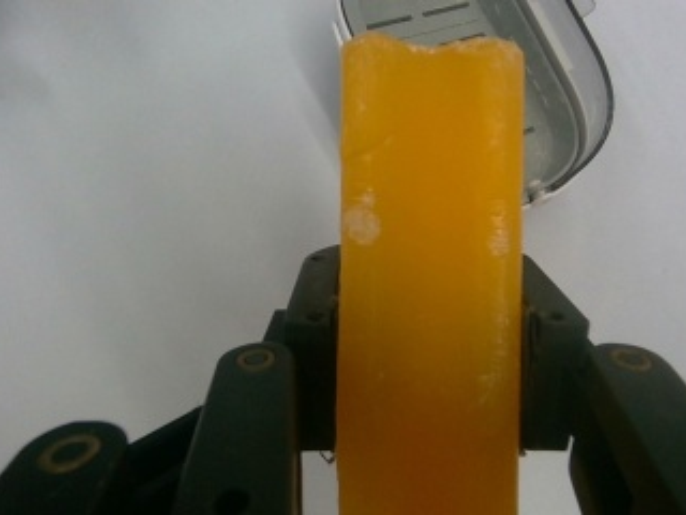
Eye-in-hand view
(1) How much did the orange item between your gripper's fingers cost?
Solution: Can't tell from the photo.
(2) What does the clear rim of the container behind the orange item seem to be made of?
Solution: Transparent plastic
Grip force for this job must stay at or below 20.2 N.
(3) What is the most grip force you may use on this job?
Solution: 20.2 N
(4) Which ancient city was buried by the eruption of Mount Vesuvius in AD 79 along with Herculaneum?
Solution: Pompeii was buried along with Herculaneum.
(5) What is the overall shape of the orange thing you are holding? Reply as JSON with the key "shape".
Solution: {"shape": "long rectangular bar"}
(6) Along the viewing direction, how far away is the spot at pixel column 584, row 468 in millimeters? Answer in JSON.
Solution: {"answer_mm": 68}
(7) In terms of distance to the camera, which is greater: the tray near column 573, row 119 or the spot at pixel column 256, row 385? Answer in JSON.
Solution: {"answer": "tray near column 573, row 119"}
